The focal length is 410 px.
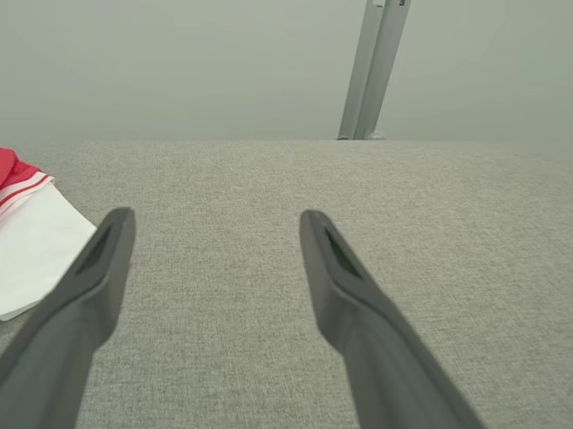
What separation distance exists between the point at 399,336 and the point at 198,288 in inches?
7.51

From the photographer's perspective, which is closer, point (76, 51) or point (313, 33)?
point (76, 51)

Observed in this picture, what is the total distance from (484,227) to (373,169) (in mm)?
109

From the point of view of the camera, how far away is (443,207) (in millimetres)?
367

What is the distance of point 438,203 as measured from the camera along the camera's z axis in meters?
0.371

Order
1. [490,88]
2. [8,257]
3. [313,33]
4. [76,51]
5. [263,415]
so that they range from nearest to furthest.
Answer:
[263,415] → [8,257] → [76,51] → [313,33] → [490,88]

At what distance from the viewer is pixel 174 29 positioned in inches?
24.50

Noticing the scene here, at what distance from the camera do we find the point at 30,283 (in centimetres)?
21.7

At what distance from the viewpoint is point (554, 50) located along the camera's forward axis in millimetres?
812

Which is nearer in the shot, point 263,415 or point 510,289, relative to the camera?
point 263,415

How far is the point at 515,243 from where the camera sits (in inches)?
13.32

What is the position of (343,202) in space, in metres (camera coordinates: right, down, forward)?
(0.045, -0.010, 0.354)

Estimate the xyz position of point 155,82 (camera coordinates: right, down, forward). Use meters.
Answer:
(-0.218, -0.225, 0.660)

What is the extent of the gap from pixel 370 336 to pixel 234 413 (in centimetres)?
14.4

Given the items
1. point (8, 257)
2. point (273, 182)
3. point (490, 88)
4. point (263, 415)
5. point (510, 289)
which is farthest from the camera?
point (490, 88)

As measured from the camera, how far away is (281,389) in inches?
8.28

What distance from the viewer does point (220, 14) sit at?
2.062ft

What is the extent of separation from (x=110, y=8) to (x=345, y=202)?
1.621ft

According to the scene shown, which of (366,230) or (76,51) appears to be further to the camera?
(76,51)

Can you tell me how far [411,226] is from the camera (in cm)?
33.7

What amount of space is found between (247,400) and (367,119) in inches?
26.92

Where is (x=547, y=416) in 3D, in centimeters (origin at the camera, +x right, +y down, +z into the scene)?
(12.5, 9.9, 22.7)

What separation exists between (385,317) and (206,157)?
1.117 feet
